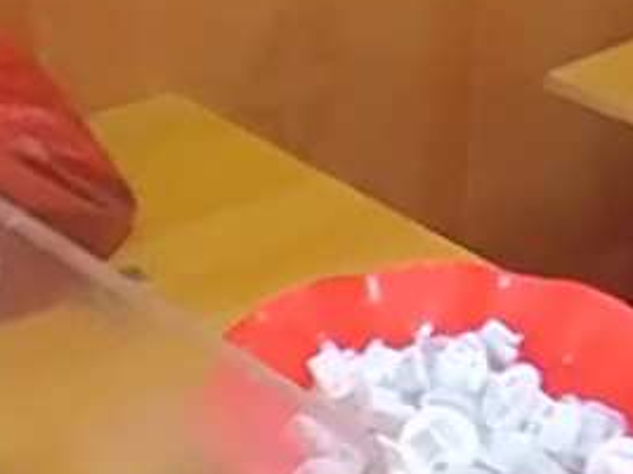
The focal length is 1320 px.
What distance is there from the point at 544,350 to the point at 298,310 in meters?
0.13

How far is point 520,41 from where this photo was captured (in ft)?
4.47

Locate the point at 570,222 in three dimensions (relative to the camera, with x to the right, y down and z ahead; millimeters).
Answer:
(300, -17, 1548)

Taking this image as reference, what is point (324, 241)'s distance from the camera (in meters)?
0.89

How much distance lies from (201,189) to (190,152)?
29 millimetres

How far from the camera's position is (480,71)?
1.38 metres

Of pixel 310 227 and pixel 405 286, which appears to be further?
pixel 310 227

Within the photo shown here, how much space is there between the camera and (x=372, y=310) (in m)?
0.67

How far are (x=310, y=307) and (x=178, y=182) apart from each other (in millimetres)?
302

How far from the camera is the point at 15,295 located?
582 millimetres

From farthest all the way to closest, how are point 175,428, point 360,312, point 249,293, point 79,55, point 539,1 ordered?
1. point 539,1
2. point 79,55
3. point 249,293
4. point 360,312
5. point 175,428

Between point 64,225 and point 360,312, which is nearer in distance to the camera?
point 360,312

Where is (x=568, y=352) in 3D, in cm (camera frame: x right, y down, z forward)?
(12.6, 5.8, 65.8)

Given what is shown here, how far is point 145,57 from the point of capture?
1048 millimetres

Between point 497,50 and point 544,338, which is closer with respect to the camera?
point 544,338

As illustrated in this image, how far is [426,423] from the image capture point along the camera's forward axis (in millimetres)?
578

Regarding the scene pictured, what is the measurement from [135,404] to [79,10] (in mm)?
497

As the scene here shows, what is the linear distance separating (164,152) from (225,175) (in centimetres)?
4.6

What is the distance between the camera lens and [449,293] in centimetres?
67.5

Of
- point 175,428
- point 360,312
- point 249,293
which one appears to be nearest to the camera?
point 175,428

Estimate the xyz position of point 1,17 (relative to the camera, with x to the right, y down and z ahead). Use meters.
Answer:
(-0.233, -0.162, 0.984)

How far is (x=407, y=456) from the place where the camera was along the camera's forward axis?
575mm

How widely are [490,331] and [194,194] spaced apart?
334mm
